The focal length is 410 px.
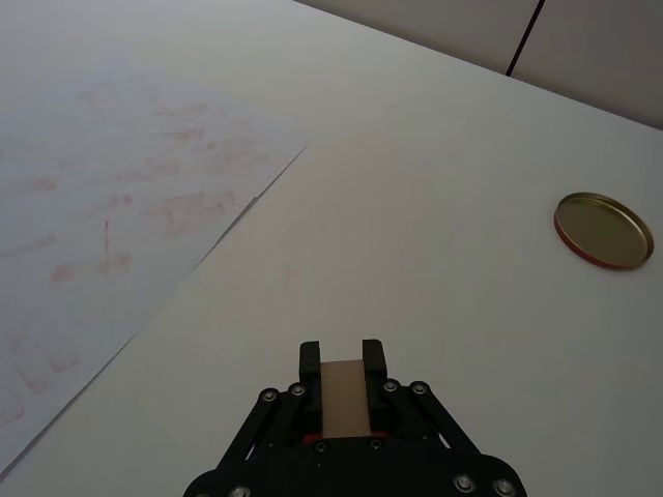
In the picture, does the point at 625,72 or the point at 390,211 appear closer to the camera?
the point at 390,211

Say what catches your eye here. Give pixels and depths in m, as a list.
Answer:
- stamp [344,399]: 0.153 m

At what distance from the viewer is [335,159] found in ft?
1.044

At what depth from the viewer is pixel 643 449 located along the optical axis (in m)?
0.213

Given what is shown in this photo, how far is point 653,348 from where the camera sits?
0.249 metres

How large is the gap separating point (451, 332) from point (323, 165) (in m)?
0.155

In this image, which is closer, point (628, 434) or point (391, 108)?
point (628, 434)

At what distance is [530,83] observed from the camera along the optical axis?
1.360 ft

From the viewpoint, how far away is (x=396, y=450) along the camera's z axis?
0.359 ft

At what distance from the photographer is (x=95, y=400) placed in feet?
0.652

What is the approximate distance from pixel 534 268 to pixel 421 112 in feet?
0.565

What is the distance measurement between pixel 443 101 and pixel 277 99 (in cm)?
15.3

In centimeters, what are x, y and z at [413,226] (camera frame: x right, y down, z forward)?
(5.9, -1.6, 28.7)

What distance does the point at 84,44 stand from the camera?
0.372m

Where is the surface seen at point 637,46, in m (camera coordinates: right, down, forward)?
(0.267, -0.176, 0.352)

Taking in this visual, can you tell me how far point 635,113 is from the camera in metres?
0.389

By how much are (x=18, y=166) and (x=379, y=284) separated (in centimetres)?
26.0

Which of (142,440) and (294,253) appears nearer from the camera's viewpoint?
(142,440)
